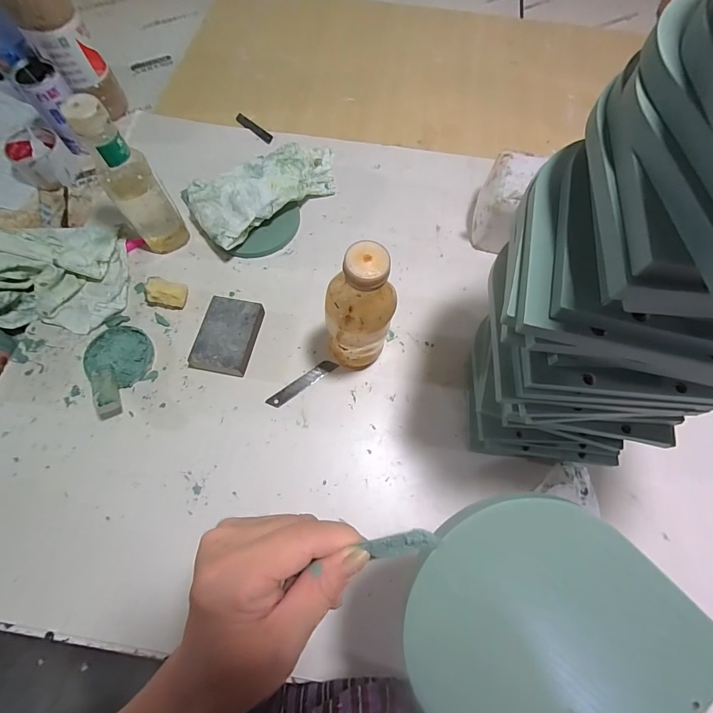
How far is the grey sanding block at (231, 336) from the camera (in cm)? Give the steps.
Edge pixels: (238, 299), (214, 372)
True size ≈ 10.2 cm
Size in the image = sqrt((238 - 214)^2 + (372 - 299)^2) = 77 px
Focal length ≈ 370 px
Depth = focal length * true size / size in the image = 370 * 10.2 / 77 = 49.0 cm
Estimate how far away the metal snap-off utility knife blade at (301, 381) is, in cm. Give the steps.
Edge pixels: (270, 405), (333, 362)
True size ≈ 10.0 cm
Size in the image = sqrt((333 - 270)^2 + (405 - 362)^2) = 76 px
Depth = focal length * true size / size in the image = 370 * 10.0 / 76 = 48.7 cm
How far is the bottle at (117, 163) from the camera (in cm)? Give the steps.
Edge pixels: (74, 94), (172, 251)
True size ≈ 23.2 cm
Size in the image = sqrt((172 - 74)^2 + (251 - 94)^2) = 185 px
Depth = focal length * true size / size in the image = 370 * 23.2 / 185 = 46.4 cm
